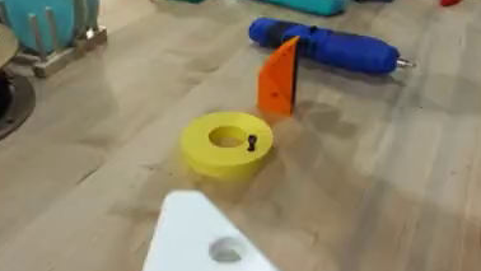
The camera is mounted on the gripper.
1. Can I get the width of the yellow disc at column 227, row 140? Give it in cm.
8.5 cm.
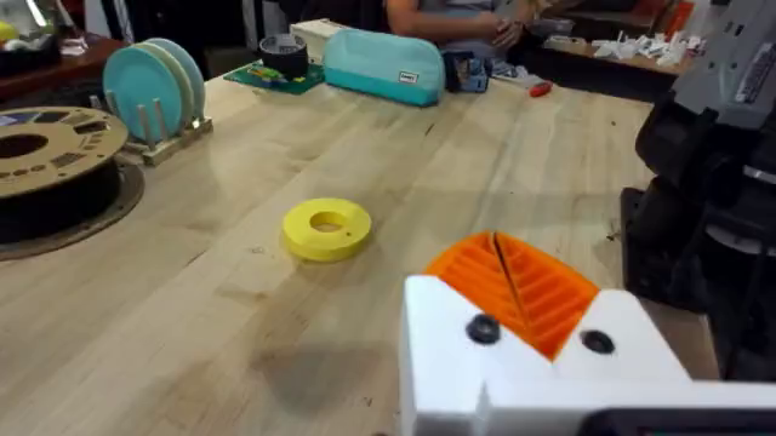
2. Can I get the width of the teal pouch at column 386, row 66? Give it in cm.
10.1 cm.
